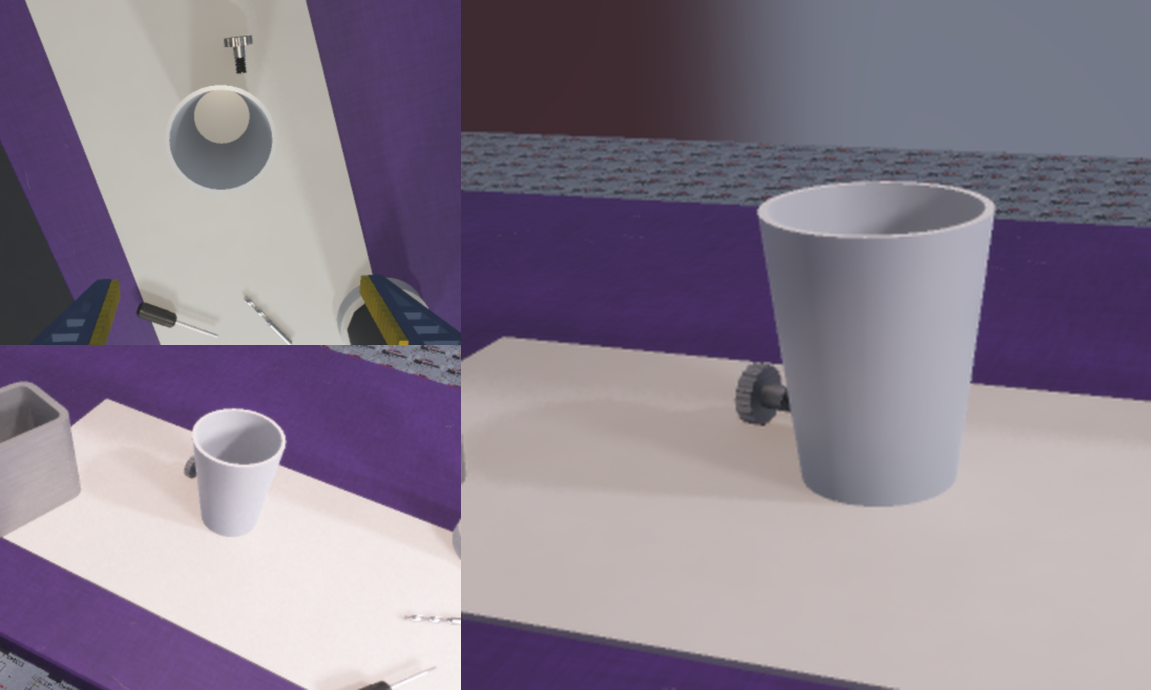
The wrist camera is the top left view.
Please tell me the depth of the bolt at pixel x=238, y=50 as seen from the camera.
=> roughly 40.2 centimetres
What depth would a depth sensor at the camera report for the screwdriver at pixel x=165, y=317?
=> roughly 48.0 centimetres
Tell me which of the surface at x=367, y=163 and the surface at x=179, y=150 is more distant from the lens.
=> the surface at x=367, y=163
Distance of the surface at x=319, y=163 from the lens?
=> roughly 45.0 centimetres
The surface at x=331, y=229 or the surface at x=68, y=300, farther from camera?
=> the surface at x=68, y=300
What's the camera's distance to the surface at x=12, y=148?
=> roughly 44.5 centimetres
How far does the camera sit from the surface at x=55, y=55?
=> roughly 41.8 centimetres
